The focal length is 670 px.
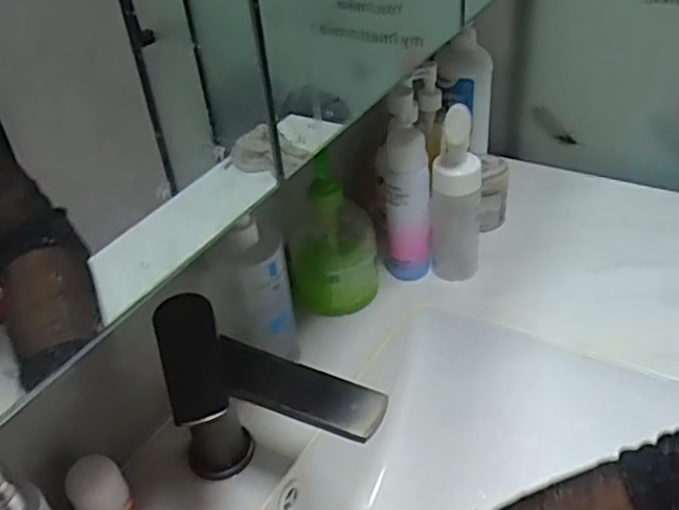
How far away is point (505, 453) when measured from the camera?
2.008 feet

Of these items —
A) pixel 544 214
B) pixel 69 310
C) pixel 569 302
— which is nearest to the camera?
pixel 69 310

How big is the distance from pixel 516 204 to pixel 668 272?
182 mm

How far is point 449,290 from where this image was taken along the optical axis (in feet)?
2.266

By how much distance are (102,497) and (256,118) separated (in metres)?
0.809

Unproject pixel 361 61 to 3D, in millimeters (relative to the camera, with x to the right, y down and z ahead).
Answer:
(32, -280, 962)

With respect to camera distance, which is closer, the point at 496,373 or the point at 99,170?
the point at 496,373

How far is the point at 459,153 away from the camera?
2.100 ft

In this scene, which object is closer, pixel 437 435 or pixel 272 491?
pixel 272 491

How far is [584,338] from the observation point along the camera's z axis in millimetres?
628

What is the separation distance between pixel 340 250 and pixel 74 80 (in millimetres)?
972

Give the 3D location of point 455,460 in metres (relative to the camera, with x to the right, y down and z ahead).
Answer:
(0.107, 0.188, 0.620)

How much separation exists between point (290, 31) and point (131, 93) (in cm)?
47.2

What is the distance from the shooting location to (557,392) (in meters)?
0.609

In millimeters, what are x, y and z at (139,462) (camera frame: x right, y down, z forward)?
(-156, 161, 523)

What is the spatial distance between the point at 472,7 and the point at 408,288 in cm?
39.0

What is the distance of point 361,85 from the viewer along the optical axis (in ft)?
3.313

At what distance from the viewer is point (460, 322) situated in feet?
2.149

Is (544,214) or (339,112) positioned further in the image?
(339,112)

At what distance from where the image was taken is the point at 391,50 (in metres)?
0.919

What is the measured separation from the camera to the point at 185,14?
42.91 inches

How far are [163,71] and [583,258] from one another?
2.750 ft

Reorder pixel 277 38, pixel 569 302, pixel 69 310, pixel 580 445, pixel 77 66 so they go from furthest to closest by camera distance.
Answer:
pixel 77 66, pixel 277 38, pixel 569 302, pixel 580 445, pixel 69 310
